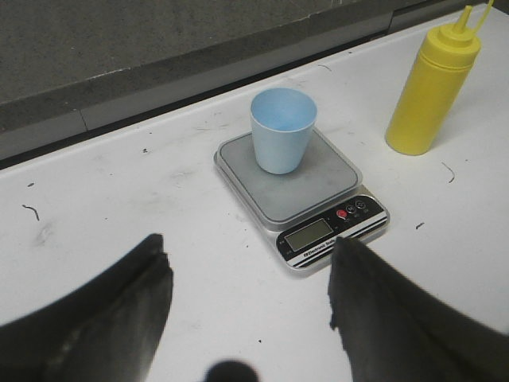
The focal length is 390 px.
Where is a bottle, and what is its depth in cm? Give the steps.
Position in the image: (449, 49)
Edges: (414, 62), (462, 83)
Apparent span = sqrt((462 - 414)^2 + (83 - 62)^2) = 52 px
Actual span ≈ 6.1 cm
Distance from the camera = focal length * actual span / apparent span = 390 * 6.1 / 52 = 45.8 cm
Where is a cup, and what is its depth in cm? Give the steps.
Position in the image: (283, 113)
Edges: (283, 87), (283, 173)
Apparent span = 173 - 87 = 86 px
Actual span ≈ 9.9 cm
Distance from the camera = focal length * actual span / apparent span = 390 * 9.9 / 86 = 44.9 cm
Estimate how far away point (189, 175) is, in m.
0.516
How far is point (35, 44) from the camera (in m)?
0.534
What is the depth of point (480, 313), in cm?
40.5
